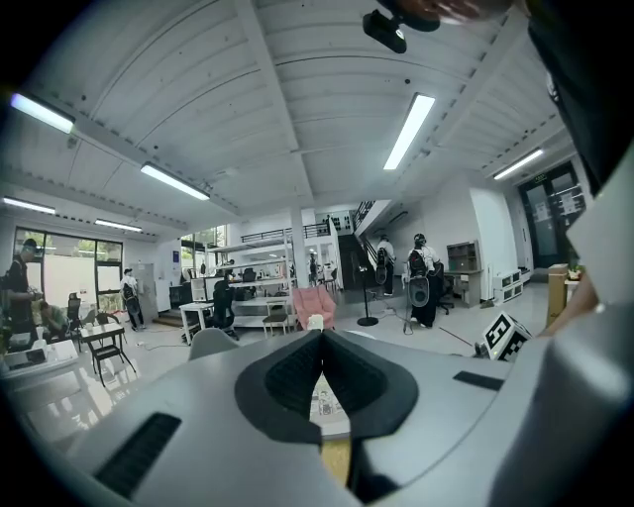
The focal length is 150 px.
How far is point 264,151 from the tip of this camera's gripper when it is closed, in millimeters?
2414

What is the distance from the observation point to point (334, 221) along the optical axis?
4.842 metres

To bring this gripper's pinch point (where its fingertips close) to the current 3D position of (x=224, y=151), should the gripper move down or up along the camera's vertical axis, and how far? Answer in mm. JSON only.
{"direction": "up", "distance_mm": 1490}

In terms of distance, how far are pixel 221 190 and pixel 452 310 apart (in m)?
5.168

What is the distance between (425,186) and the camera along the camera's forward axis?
3076 millimetres

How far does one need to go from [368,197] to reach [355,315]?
2.791m

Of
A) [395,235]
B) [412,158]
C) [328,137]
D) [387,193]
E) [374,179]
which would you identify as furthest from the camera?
[395,235]

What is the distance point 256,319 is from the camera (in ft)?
10.225

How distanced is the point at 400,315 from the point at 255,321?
123.80 inches

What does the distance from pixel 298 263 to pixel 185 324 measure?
2545 millimetres

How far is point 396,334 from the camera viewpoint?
2.113m

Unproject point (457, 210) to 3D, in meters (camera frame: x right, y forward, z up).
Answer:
(3.122, 2.631, 1.023)

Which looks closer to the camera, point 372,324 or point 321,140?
point 321,140

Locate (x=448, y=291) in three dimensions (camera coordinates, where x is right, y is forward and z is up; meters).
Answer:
(3.122, 2.943, -0.886)

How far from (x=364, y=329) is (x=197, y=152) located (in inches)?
152.19

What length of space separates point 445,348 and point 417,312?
99.0 centimetres

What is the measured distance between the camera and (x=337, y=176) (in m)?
2.700

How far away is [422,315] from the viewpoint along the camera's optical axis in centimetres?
222.4

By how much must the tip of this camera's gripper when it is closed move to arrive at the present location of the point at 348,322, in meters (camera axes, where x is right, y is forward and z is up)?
(0.587, 2.846, -1.351)

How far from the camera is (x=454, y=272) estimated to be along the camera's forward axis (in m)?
2.672

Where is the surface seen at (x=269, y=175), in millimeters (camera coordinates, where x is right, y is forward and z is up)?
(-884, 2414, 1417)

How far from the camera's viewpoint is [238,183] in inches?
96.45

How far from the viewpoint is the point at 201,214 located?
3226 mm

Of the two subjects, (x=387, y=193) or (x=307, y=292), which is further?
(x=387, y=193)

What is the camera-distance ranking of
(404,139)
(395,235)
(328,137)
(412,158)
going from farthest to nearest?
(395,235)
(412,158)
(328,137)
(404,139)

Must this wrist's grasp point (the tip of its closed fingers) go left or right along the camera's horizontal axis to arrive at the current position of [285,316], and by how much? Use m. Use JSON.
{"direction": "left", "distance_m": 0.615}

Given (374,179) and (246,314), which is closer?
(374,179)
